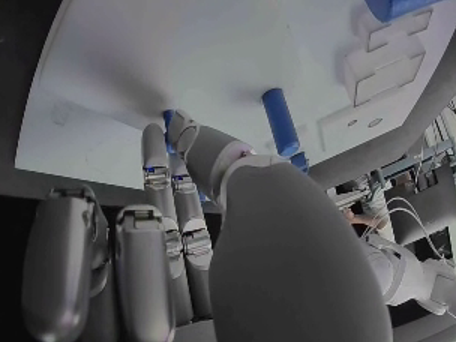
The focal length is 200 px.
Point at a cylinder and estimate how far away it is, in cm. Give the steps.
Position in the image: (276, 107)
Opposite edges: (270, 91), (291, 155)
Size in the image = √((291 - 270)² + (155 - 91)²) = 67 px
Real size ≈ 4.2 cm
Distance from the camera = focal length × real size / size in the image = 200 × 4.2 / 67 = 12.5 cm
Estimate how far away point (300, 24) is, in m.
0.100
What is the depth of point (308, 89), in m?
0.159
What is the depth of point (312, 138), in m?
0.251
